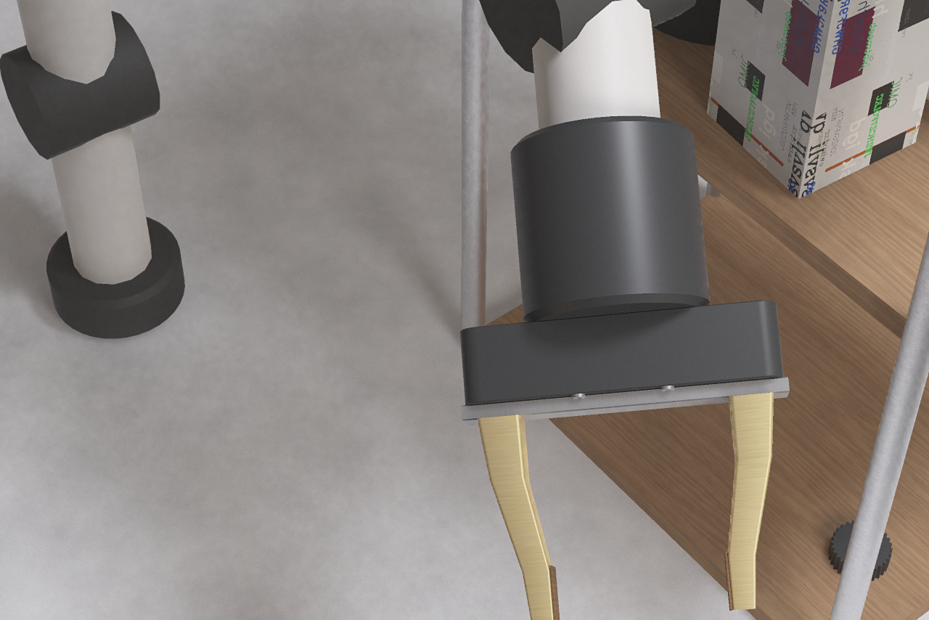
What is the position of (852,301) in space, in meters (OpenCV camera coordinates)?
(0.242, -0.005, 1.219)

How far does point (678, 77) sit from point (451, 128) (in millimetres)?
417

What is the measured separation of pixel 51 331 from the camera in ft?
3.998

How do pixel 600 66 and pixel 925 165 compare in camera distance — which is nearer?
pixel 600 66

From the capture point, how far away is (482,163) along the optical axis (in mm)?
1087

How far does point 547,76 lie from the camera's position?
2.504 ft

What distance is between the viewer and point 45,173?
1.314 meters

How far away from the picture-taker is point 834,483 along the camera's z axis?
1.124m

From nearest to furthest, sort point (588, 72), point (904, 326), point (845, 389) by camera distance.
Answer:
point (588, 72), point (904, 326), point (845, 389)

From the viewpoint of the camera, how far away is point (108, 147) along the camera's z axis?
1119mm

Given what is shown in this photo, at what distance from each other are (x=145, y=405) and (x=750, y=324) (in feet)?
1.753

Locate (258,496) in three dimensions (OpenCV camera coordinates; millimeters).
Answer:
(-120, 108, 1133)

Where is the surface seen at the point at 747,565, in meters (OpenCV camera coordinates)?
(0.106, 0.095, 0.730)

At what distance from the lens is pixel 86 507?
112.8cm

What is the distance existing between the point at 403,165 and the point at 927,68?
0.509 meters

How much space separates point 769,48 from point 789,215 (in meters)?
0.077

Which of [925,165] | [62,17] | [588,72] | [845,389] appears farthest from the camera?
[845,389]

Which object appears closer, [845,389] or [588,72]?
[588,72]

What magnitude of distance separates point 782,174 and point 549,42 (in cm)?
17.4

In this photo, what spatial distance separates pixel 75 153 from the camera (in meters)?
1.117

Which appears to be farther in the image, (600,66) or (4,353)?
(4,353)

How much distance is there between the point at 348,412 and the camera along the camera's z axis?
1.176 metres
